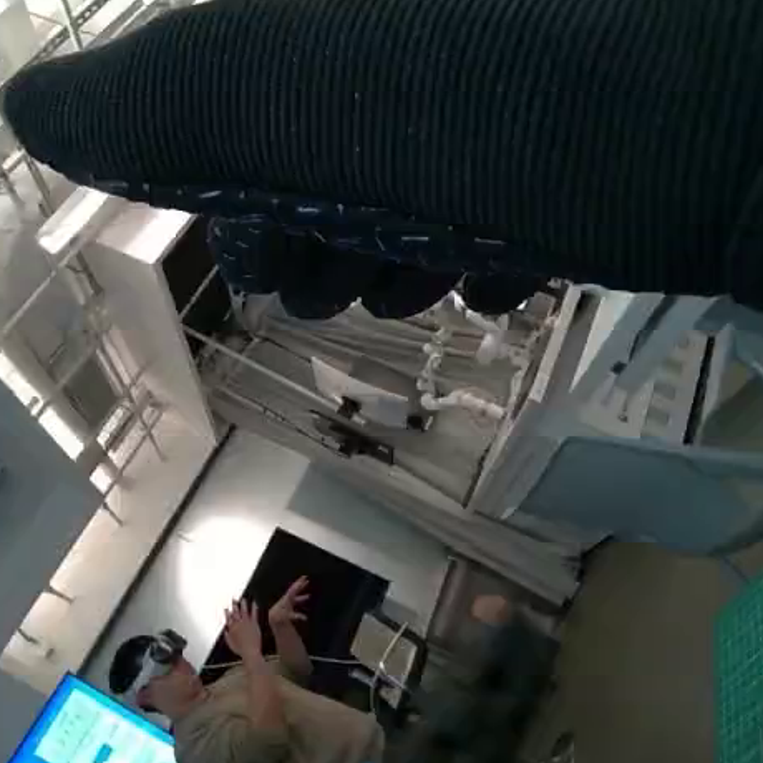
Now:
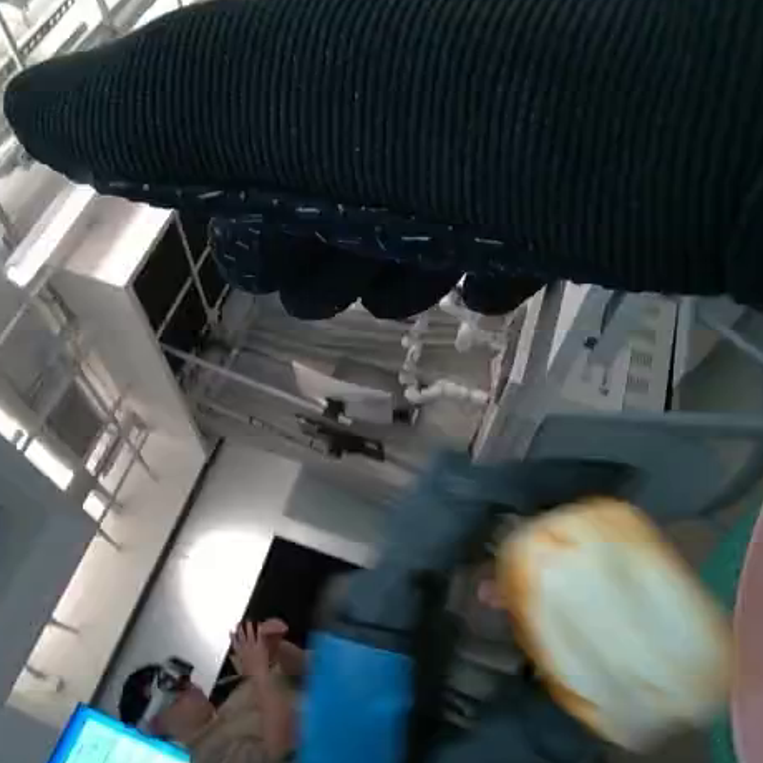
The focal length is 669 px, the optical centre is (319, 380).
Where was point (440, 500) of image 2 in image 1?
moved
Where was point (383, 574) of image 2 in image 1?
moved
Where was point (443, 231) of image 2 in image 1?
on the gripper
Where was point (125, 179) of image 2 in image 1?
on the gripper
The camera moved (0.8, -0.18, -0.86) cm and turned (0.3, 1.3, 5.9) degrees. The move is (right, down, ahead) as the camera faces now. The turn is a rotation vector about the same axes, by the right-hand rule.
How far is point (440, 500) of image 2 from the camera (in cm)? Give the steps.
In image 1: it moved, so can't triangulate
Depth: about 17.3 cm
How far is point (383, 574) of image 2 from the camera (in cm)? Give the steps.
In image 1: it moved, so can't triangulate
Depth: about 17.5 cm
